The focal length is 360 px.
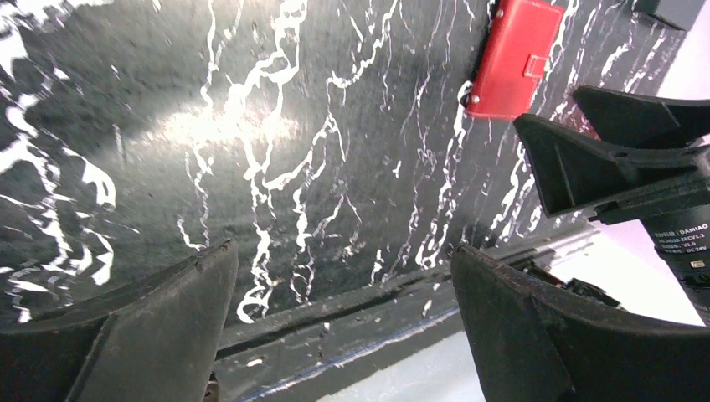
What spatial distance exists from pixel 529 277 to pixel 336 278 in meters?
0.256

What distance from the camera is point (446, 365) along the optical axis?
1.983ft

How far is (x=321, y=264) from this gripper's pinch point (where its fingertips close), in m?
0.182

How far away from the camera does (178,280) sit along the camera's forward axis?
0.100 metres

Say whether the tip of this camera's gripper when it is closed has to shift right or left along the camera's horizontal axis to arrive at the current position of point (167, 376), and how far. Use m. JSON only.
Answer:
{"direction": "left", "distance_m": 0.045}

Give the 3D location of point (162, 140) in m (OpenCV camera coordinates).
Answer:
(-0.107, -0.037, 0.206)

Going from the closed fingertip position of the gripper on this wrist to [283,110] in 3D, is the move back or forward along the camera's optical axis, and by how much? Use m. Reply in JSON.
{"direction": "forward", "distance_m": 0.092}

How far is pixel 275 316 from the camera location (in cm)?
32.3

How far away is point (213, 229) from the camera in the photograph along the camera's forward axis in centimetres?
24.9

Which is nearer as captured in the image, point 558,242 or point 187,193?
point 187,193

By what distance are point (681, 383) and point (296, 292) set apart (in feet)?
0.963

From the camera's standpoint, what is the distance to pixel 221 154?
0.230 metres

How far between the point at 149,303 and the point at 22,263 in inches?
6.60

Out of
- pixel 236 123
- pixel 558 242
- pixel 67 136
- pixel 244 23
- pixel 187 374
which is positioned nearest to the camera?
pixel 187 374

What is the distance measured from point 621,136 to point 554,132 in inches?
3.70

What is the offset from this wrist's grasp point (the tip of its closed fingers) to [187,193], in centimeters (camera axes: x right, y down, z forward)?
(-9.9, -2.4, 7.9)

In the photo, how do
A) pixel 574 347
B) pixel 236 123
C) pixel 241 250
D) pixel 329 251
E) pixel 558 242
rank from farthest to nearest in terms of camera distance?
1. pixel 558 242
2. pixel 329 251
3. pixel 241 250
4. pixel 236 123
5. pixel 574 347

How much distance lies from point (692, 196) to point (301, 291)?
0.283m

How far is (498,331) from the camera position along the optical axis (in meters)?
0.104

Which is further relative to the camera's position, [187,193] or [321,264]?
[321,264]

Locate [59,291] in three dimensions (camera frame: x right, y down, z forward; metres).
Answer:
(-0.169, 0.051, 0.209)

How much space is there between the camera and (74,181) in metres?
0.190

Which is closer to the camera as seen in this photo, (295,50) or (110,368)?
(110,368)

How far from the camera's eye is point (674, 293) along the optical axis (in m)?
0.675

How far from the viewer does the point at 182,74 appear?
0.647 ft

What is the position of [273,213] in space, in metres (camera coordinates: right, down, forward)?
(-0.056, 0.006, 0.272)
